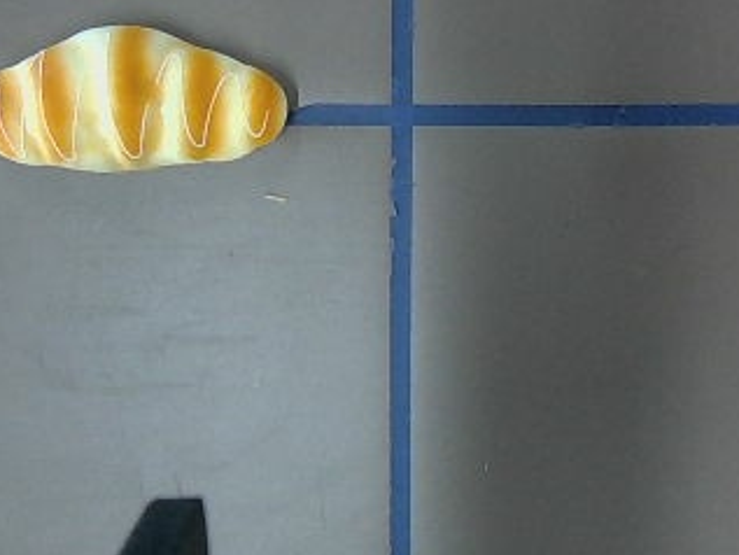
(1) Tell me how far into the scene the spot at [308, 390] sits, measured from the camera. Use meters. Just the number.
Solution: 0.521
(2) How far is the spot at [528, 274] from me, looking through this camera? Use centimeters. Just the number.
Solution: 50.4
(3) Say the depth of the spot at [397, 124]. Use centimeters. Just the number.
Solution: 49.5
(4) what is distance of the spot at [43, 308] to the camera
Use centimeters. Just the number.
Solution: 52.1
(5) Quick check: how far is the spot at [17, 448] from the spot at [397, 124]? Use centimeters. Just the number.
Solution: 23.7
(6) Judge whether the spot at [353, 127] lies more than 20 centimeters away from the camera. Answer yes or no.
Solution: yes
